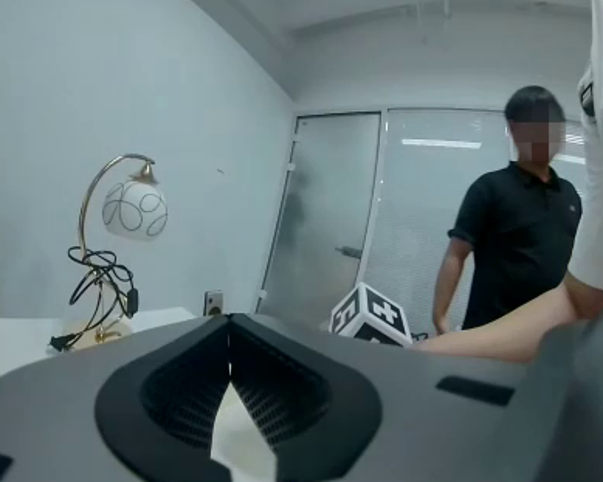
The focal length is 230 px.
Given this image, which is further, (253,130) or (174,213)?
(253,130)

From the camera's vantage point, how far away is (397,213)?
6.556ft

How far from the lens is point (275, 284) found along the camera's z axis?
95.66 inches

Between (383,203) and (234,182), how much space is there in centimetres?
127.0

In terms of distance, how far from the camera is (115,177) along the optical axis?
0.927 metres

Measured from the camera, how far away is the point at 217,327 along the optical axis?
0.091m

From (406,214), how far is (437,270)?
498 millimetres

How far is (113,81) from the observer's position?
75.8cm

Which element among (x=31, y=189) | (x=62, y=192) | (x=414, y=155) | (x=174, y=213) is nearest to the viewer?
(x=31, y=189)

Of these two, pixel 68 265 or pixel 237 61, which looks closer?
pixel 68 265

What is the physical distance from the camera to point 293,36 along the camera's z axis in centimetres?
227.7

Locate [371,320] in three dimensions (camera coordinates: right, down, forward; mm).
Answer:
(68, 75, 231)

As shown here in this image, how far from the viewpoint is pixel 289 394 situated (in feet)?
0.244

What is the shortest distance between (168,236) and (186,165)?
49.4 centimetres

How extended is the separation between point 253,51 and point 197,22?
88.5cm

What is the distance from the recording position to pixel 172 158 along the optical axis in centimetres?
122.3

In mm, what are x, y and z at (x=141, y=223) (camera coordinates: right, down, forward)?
(-280, -24, 349)

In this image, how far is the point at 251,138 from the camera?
1.860 m

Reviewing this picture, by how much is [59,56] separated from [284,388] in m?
1.418

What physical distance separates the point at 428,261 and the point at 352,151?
1156mm

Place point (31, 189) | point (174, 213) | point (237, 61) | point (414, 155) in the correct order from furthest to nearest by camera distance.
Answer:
point (414, 155), point (237, 61), point (174, 213), point (31, 189)

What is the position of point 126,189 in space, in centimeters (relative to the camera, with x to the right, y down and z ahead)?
(-30.7, -8.6, 33.0)
